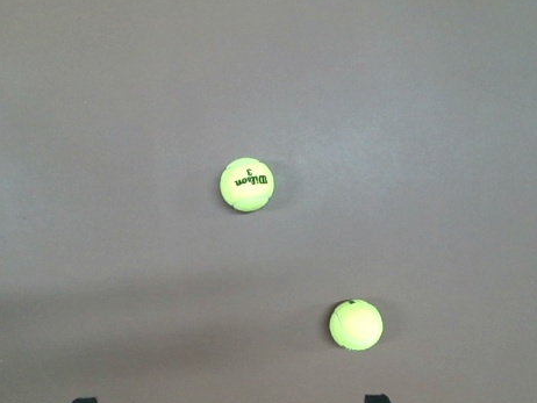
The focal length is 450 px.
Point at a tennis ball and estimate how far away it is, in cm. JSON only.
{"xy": [248, 182], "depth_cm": 55.2}
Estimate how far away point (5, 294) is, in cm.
62.2
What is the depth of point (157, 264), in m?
0.621
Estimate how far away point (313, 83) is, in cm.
60.5
